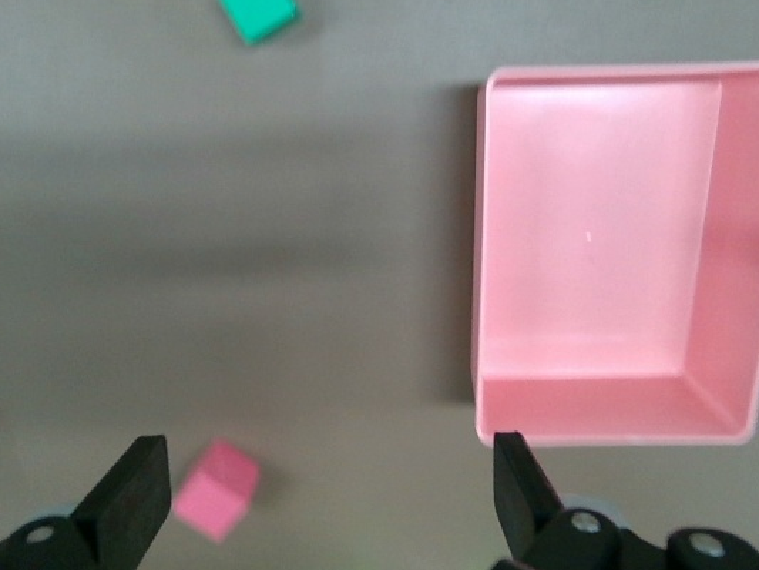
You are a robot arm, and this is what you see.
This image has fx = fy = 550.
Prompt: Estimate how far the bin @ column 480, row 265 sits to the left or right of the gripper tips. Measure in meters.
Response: 0.110 to the right

